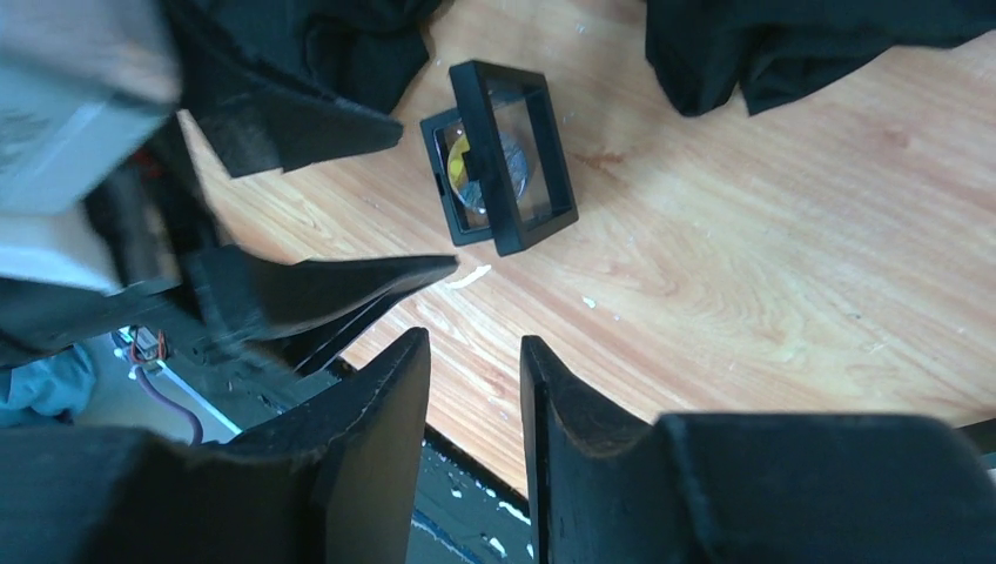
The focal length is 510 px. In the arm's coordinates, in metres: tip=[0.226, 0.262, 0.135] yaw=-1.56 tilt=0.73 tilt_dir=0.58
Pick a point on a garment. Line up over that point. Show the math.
Garment: at (779, 46)
Where the gripper would land: (589, 255)
Gap right in the image: about 0.072 m
Gap up in the image: about 0.084 m
Image right, in the arm's axes = (cos(yaw), sin(yaw)) = (cos(-1.56), sin(-1.56)) = (0.011, -1.000)
Image up, in the arm's axes = (-sin(yaw), cos(yaw)) = (1.000, 0.011)
Move = gap right * image right + gap up * image up = 0.072 * (0.011, -1.000) + 0.084 * (1.000, 0.011) = (0.085, -0.071) m
Goal = tip + move = (0.226, 0.262) + (0.085, -0.071) = (0.311, 0.191) m
Distance to move = sqrt(0.085^2 + (-0.071)^2) = 0.111 m
Lined up before the move (within 0.02 m)? 0.111 >= 0.02, so no
